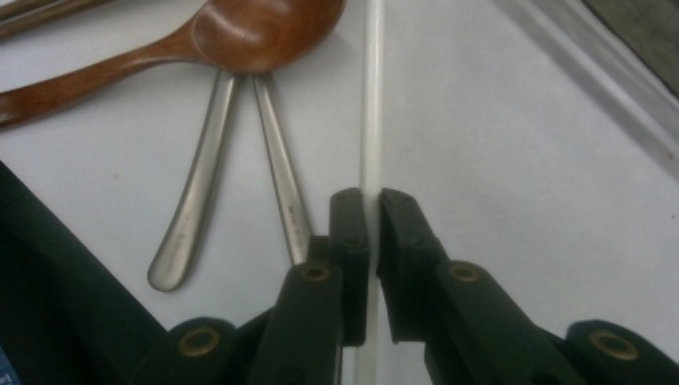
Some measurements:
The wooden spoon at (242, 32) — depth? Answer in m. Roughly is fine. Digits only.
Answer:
0.14
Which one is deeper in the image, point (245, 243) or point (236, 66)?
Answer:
point (245, 243)
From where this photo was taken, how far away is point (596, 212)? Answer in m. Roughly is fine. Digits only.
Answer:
0.16
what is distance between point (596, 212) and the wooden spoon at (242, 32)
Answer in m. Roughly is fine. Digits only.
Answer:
0.17
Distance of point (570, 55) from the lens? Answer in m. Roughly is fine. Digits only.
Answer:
0.16
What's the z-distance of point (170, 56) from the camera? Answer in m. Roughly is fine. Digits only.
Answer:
0.14
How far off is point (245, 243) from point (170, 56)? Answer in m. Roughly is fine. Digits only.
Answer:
0.09
